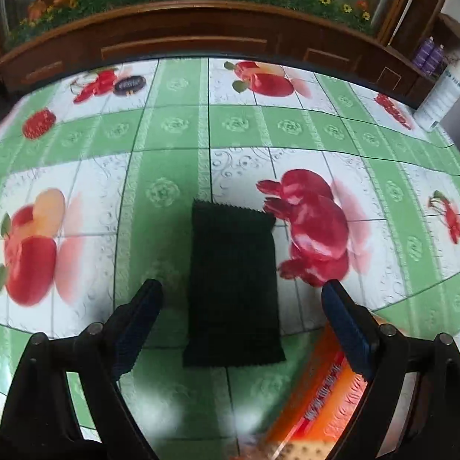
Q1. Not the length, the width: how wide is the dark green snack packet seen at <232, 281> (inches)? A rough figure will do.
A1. 2 in

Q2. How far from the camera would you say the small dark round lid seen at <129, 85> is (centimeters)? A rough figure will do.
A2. 19 cm

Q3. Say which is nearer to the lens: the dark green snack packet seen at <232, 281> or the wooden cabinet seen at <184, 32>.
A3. the dark green snack packet

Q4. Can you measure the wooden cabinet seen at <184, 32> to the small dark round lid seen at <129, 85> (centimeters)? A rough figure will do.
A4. 71 cm

